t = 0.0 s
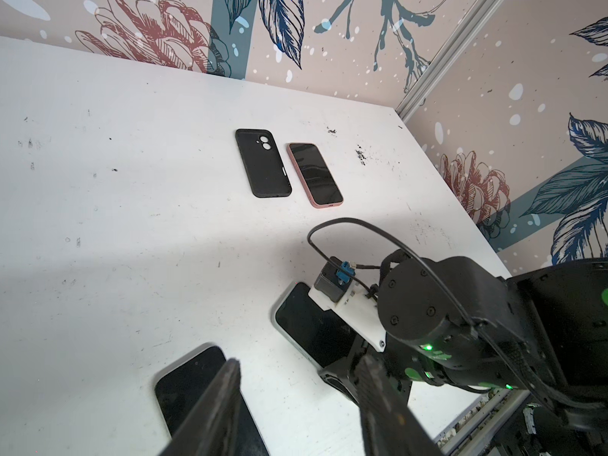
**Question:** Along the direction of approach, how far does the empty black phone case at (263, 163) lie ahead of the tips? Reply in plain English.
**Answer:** Along the gripper's pointing direction, the empty black phone case at (263, 163) lies ahead of the fingertips by 40.9cm.

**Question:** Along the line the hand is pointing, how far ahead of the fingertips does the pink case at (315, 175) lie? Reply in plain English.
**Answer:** The along-axis distance from the fingertips to the pink case at (315, 175) works out to 43.2cm.

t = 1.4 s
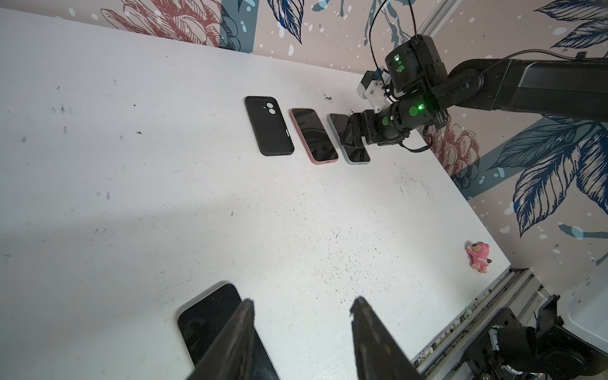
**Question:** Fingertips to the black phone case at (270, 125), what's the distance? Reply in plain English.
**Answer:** The gap between the jaw tips and the black phone case at (270, 125) is about 40.9cm.

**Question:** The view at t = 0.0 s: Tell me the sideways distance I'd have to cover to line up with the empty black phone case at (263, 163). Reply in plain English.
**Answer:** Laterally, the empty black phone case at (263, 163) lies away from the gripper tips by 6.0cm left.

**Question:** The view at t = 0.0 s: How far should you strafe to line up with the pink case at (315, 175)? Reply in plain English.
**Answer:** With respect to the gripper tips, the lateral displacement of the pink case at (315, 175) is 3.9cm right.

